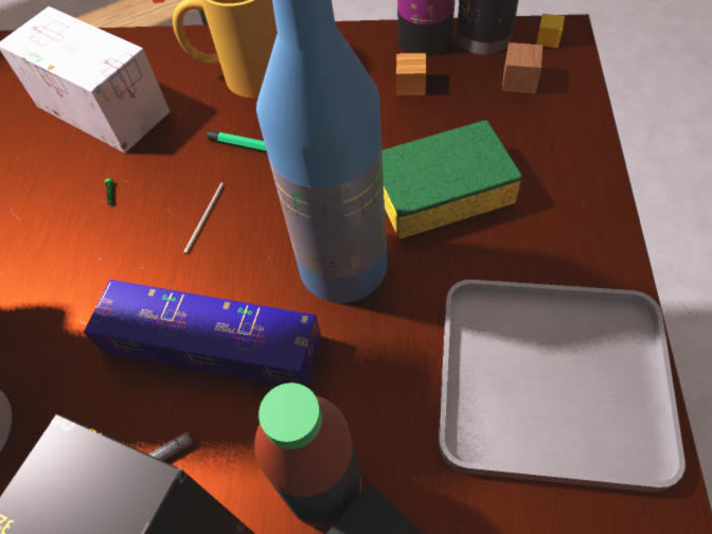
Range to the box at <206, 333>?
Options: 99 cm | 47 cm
47 cm
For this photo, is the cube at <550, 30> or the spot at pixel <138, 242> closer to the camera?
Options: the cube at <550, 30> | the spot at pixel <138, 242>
the spot at pixel <138, 242>
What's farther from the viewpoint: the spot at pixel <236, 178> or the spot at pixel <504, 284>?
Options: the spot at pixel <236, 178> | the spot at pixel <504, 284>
the spot at pixel <236, 178>
